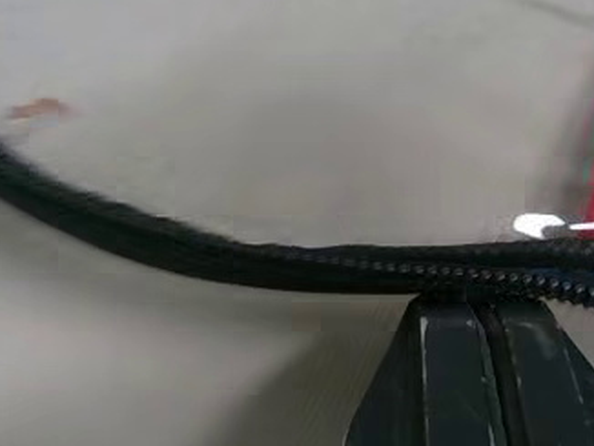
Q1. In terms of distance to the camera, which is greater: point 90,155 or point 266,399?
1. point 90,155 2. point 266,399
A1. 1.

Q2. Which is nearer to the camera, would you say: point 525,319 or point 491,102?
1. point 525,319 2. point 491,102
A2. 1.

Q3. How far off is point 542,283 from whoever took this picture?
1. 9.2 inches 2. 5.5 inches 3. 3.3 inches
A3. 3.

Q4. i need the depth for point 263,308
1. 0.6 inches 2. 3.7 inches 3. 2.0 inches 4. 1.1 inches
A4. 2.

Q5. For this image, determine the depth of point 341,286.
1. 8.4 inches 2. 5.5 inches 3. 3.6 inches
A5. 3.

